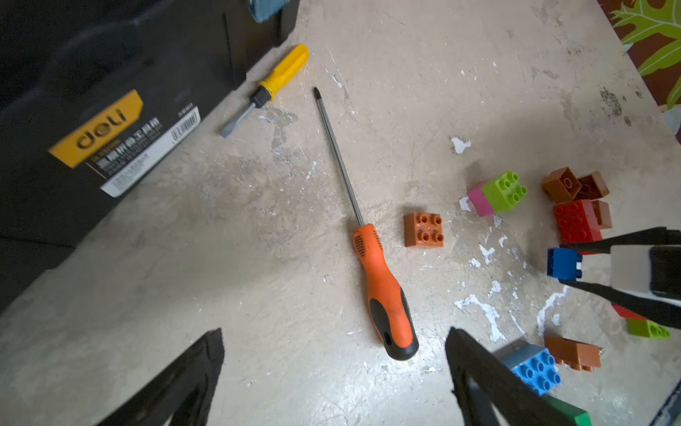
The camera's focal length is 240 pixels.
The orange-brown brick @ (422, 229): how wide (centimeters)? 3.8 centimeters
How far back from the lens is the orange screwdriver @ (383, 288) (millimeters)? 202 millimeters
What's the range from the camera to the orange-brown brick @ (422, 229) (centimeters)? 23.7 centimeters
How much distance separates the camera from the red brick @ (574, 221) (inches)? 11.8 inches
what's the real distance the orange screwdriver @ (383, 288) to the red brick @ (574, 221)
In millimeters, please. 282 millimeters
